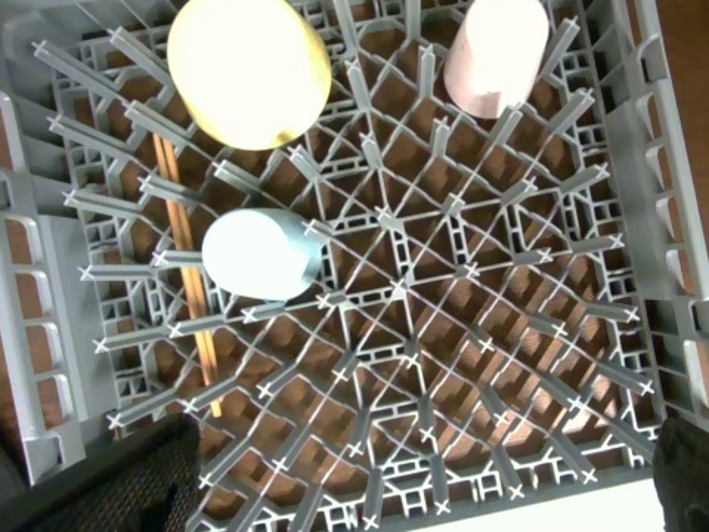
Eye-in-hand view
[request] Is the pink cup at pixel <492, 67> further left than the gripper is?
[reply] No
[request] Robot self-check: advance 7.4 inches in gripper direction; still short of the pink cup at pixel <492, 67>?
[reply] Yes
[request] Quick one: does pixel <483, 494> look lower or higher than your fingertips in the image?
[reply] Lower
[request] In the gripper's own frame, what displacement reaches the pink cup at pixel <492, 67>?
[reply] Right by 1.8 inches, up by 2.3 inches and forward by 11.5 inches
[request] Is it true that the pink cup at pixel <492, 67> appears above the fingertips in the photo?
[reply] Yes
